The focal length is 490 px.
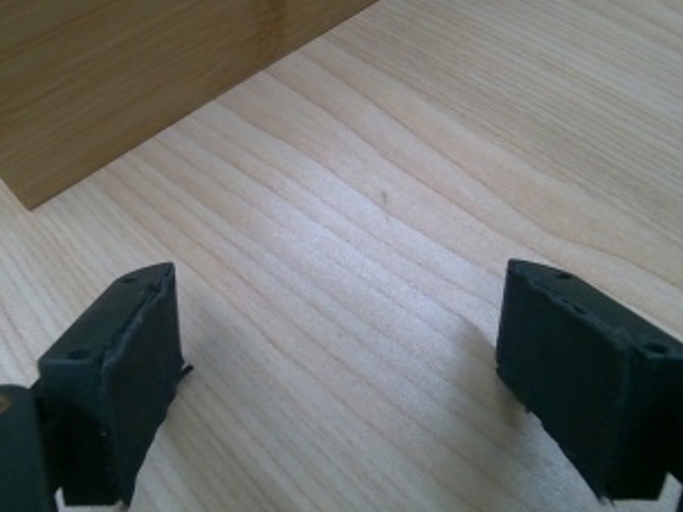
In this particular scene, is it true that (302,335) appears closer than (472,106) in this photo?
Yes

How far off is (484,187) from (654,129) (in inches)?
2.25

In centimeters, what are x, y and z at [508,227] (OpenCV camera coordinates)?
(4.1, -0.7, 12.5)

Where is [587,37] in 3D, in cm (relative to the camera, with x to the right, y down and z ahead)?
(8.0, -7.2, 16.7)

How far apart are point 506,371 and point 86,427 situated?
78 mm

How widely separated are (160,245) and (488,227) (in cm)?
8.1

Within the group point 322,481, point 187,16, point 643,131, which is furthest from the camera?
point 643,131

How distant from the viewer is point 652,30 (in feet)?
0.56

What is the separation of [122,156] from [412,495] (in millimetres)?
108

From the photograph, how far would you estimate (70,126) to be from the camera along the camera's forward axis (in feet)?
0.36

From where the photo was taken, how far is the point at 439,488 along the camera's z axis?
9.3 centimetres

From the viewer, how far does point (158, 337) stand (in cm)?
7.6

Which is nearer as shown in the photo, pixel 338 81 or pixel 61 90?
pixel 61 90

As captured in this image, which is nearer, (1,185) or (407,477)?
(407,477)

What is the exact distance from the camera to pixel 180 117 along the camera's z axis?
13.6 cm

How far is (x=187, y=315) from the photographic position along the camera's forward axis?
0.349 feet

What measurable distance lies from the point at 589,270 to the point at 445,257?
0.03 m

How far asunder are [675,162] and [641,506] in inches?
3.81

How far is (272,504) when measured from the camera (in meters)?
0.09

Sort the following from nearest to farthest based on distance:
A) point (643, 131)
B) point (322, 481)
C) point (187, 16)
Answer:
point (322, 481), point (187, 16), point (643, 131)

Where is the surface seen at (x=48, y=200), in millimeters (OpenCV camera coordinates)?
(-75, -14, 119)

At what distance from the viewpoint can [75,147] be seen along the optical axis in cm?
11.5

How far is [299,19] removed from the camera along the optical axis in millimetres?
147
